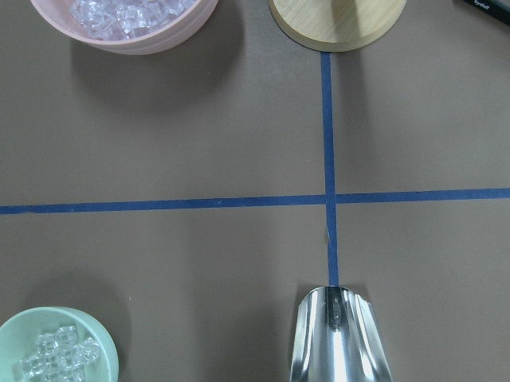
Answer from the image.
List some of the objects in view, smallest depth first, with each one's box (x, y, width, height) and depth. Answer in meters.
pink bowl: [31, 0, 187, 55], 0.352 m
round wooden stand: [269, 0, 137, 52], 0.387 m
light green bowl: [0, 307, 119, 75], 0.390 m

